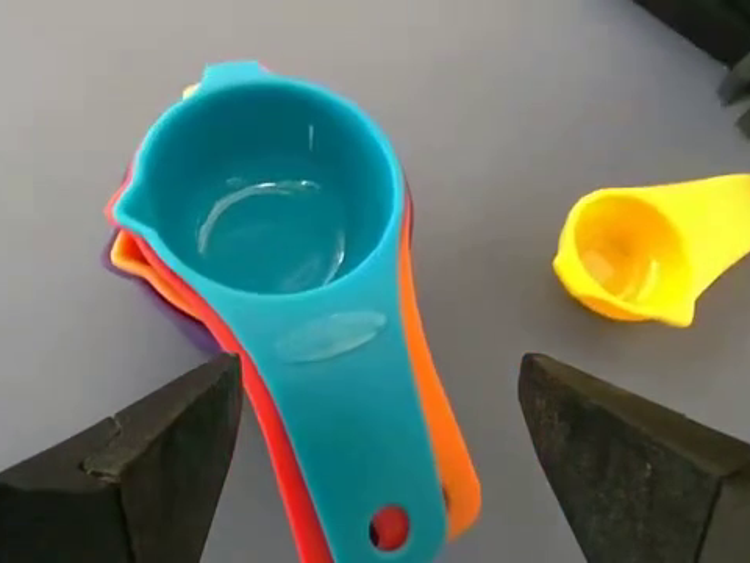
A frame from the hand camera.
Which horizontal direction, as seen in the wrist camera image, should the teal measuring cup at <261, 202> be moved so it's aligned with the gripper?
right

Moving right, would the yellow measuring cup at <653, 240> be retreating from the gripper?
yep

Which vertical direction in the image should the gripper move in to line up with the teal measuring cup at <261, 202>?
up

